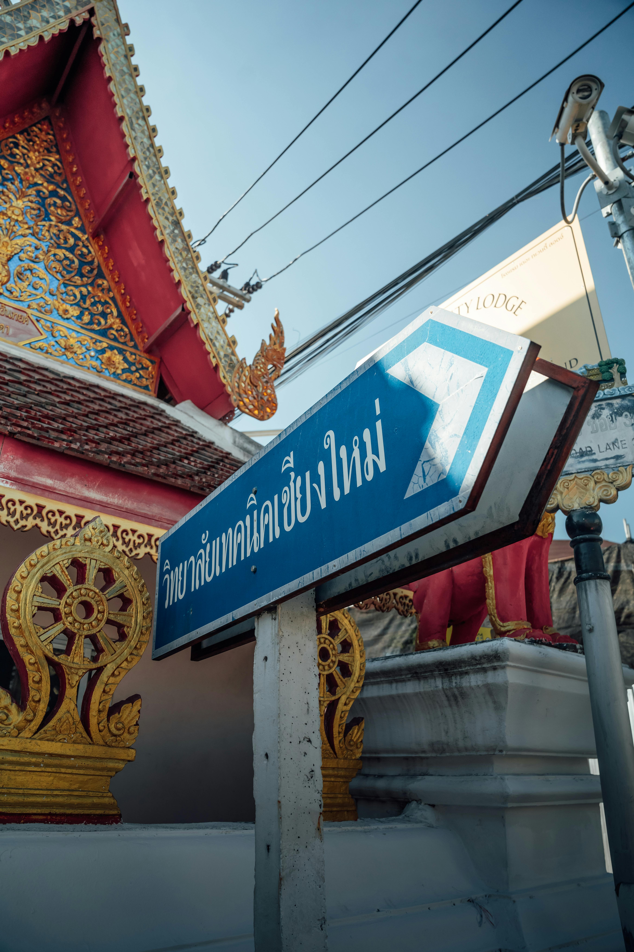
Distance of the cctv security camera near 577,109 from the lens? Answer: roughly 261.3 centimeters
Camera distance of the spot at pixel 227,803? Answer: roughly 331.5 centimeters
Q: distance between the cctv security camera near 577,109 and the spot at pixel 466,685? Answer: roughly 197.9 centimeters
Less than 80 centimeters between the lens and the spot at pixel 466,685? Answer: no
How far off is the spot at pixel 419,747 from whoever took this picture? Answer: roughly 183.3 centimeters
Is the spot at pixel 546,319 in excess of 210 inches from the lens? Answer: no
